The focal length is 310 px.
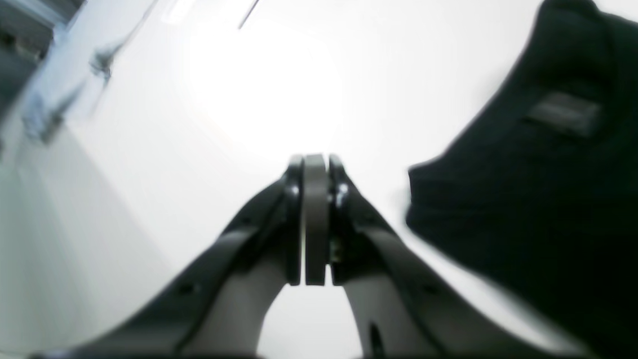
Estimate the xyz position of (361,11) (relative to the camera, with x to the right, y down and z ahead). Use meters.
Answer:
(0.051, -0.203, 0.369)

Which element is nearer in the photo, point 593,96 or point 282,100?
point 593,96

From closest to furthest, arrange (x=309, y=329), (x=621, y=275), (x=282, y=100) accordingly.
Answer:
(x=621, y=275) → (x=309, y=329) → (x=282, y=100)

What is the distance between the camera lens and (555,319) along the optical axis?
0.18m

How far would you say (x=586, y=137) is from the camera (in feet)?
0.66

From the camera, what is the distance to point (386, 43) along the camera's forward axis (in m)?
0.33

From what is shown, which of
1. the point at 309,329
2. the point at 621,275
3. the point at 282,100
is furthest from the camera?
the point at 282,100

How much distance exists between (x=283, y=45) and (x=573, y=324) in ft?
1.40

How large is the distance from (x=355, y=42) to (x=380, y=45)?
35 millimetres

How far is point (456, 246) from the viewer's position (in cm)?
22.7

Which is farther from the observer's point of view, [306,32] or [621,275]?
[306,32]

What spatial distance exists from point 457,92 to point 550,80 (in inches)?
2.58

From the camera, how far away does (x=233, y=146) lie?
422 millimetres

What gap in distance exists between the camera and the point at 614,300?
0.564 feet

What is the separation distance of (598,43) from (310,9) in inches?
13.11

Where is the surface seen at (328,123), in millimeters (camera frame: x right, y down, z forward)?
(10, -62, 339)

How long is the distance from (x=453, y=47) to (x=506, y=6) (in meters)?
0.05

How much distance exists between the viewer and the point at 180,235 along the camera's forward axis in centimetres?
41.2

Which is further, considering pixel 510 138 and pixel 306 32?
pixel 306 32

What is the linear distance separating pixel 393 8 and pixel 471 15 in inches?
3.53

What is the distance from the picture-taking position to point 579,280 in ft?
0.60

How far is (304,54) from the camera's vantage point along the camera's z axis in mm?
403

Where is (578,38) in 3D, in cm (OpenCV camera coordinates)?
(17.7, -9.6, 21.0)
